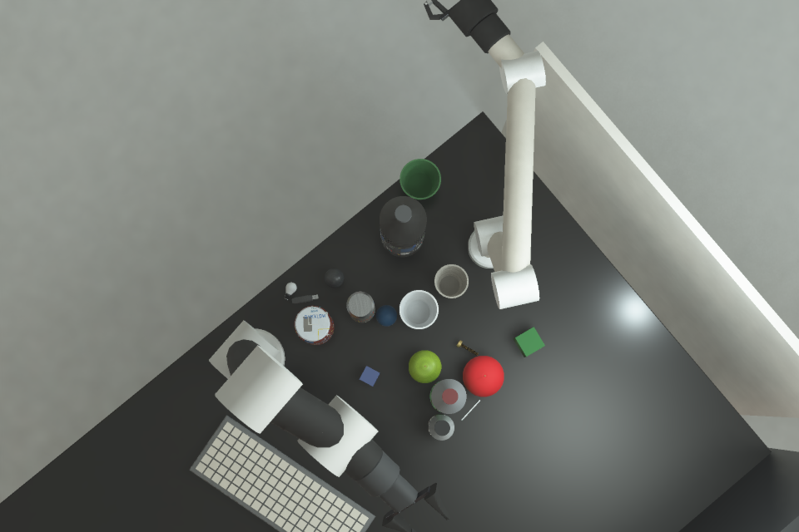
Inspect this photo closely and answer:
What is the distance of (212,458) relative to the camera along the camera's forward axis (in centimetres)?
246.7

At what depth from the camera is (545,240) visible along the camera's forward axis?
2529 millimetres

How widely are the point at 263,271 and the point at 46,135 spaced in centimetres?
68.2

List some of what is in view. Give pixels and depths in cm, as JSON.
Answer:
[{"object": "cup", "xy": [419, 309], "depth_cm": 250.9}, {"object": "ball", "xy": [386, 315], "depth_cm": 246.9}]

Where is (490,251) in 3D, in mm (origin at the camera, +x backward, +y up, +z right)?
(-2287, 27, 168)

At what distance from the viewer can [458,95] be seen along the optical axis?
10.853 feet

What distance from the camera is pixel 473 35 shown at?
90.98 inches

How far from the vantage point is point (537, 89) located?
2.604 metres

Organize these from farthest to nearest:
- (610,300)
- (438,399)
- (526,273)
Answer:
1. (610,300)
2. (438,399)
3. (526,273)

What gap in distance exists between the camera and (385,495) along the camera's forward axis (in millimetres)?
2062

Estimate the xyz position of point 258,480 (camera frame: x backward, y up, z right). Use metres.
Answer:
(-2.460, -0.424, -0.279)

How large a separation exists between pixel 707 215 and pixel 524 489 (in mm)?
1136

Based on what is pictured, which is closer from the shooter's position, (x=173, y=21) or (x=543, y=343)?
(x=543, y=343)

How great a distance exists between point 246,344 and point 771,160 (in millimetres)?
1721

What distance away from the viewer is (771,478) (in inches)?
91.28

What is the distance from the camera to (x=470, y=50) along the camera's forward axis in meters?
3.321

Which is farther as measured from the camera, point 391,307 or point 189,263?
point 189,263

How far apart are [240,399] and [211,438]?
67.0cm
